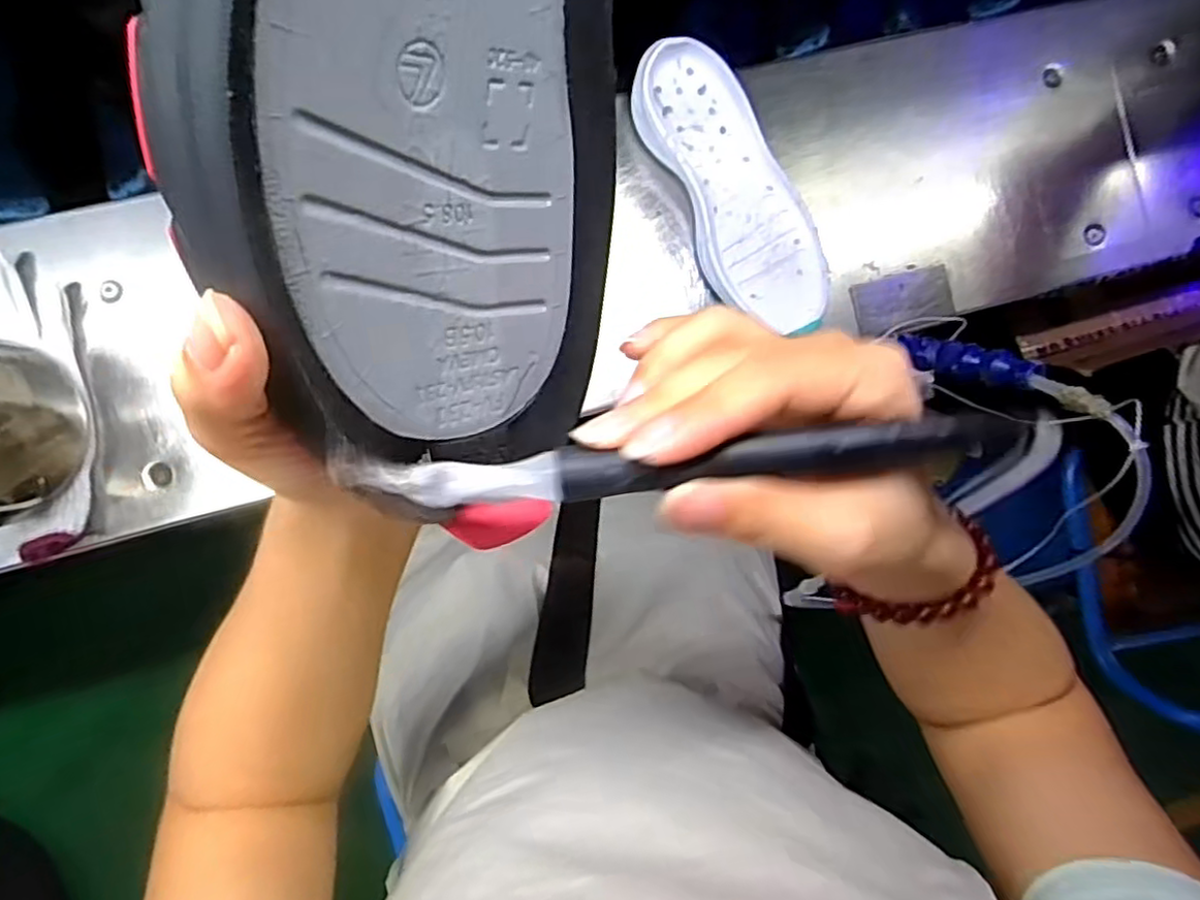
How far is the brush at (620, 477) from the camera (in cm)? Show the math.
Edges: (332, 477), (1060, 449)
Real span across the line of sight ≈ 18.7 cm
Span in pixels = sqrt((1060 - 332)^2 + (477 - 449)^2) = 729 px
Focal length ≈ 690 px
Depth = focal length * real span / span in pixels = 690 * 18.7 / 729 = 17.7 cm
